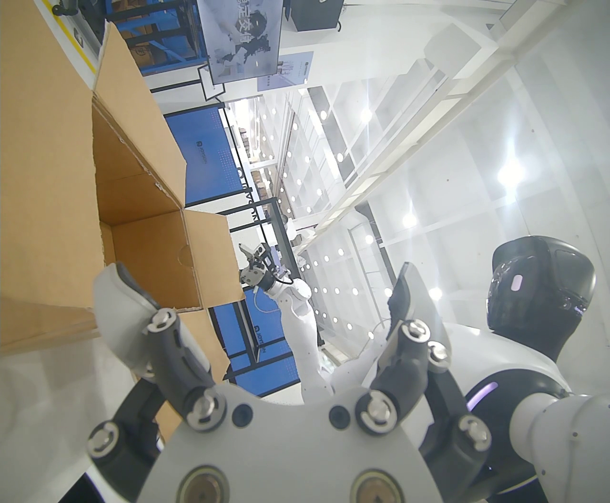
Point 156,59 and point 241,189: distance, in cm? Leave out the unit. 181.4
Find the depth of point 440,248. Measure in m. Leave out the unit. 5.335
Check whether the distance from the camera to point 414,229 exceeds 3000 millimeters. Yes.
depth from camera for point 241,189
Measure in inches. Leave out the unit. 133.2
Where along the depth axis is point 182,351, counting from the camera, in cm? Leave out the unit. 7.8
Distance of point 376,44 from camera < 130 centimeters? No.
